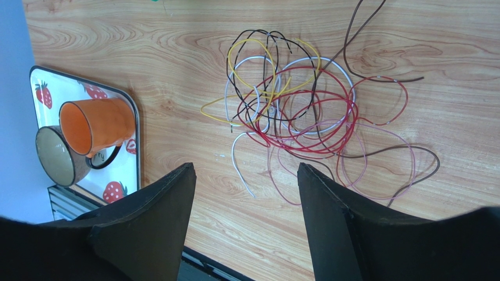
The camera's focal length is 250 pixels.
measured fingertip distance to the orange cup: 13.4 inches.
